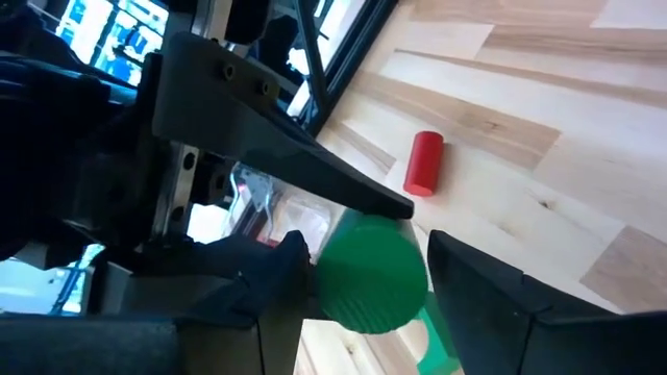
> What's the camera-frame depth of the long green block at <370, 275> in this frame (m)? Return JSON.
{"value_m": 0.089}
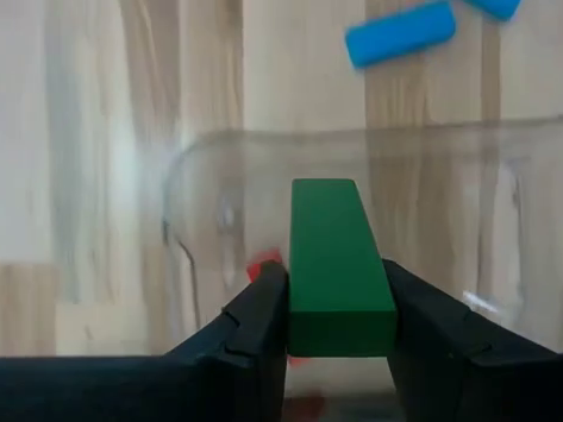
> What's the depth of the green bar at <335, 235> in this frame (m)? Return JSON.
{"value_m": 0.111}
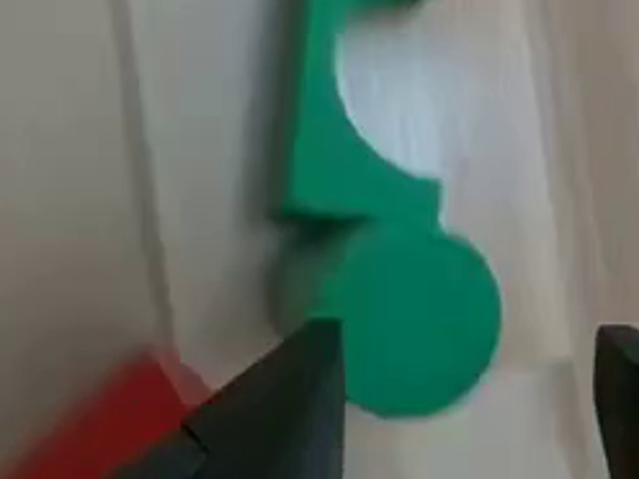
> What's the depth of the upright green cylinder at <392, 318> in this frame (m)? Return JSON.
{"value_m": 0.124}
